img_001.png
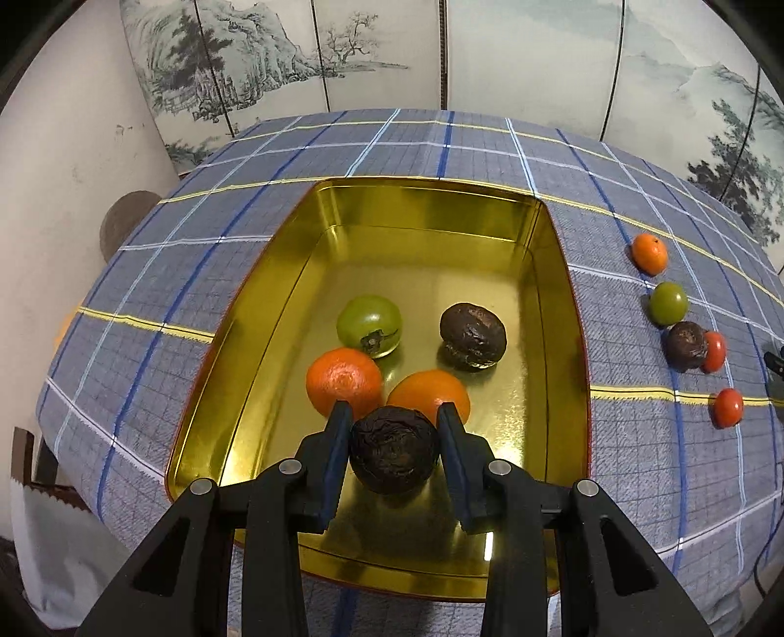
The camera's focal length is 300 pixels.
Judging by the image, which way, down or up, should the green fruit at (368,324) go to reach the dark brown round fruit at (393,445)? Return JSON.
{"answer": "down"}
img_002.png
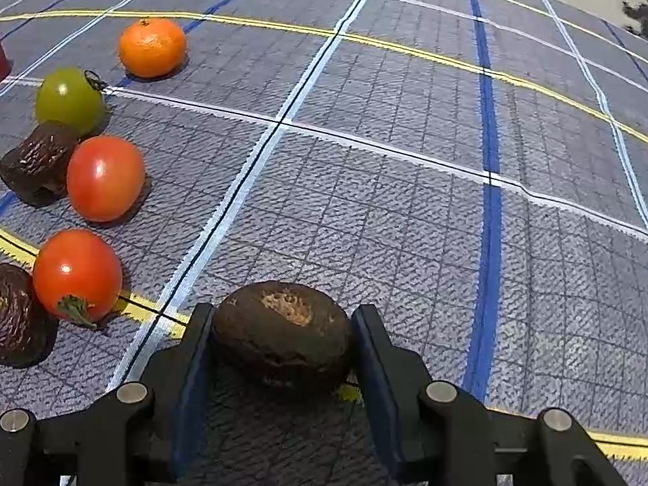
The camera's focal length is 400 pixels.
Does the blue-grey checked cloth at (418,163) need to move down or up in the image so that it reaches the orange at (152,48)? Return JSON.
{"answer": "up"}
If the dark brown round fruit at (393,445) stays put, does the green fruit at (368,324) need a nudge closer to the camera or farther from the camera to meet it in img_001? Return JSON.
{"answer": "closer"}
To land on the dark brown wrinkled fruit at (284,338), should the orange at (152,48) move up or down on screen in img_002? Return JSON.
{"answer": "down"}
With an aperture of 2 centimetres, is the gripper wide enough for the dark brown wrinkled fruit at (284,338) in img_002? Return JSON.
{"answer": false}
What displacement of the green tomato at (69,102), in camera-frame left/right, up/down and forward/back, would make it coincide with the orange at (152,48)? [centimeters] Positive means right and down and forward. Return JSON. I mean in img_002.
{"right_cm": 2.8, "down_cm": -4.0, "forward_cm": 3.7}
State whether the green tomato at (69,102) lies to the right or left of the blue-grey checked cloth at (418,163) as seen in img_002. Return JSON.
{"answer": "left"}
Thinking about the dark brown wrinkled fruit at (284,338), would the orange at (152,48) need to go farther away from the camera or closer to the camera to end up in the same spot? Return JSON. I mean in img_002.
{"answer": "closer"}
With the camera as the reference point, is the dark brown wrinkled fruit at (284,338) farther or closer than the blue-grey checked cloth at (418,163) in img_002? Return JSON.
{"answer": "closer"}
